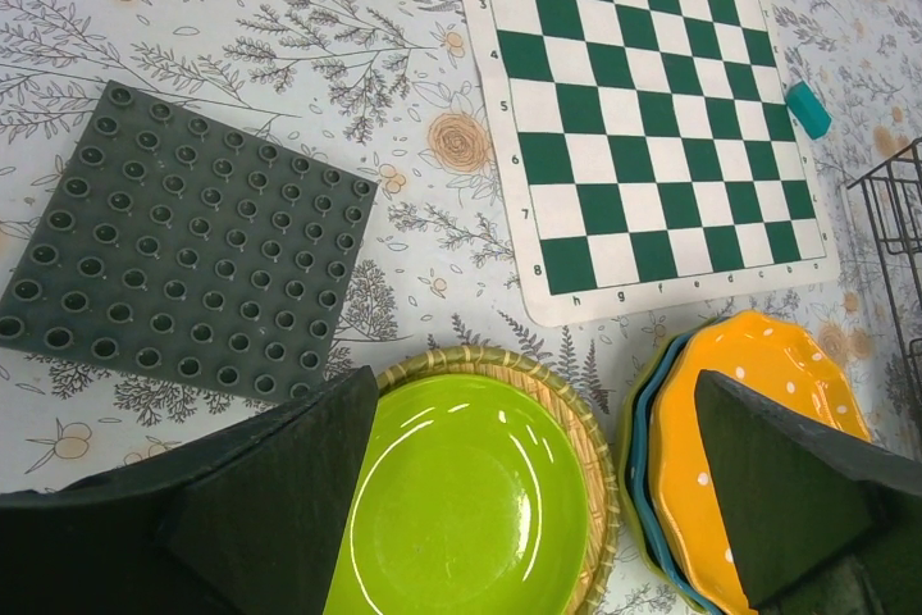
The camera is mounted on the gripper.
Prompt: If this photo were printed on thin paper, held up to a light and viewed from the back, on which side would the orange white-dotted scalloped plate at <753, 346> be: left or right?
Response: Left

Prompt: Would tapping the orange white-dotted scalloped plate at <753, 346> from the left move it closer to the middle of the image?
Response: No

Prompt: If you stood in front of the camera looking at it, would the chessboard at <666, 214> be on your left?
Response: Yes

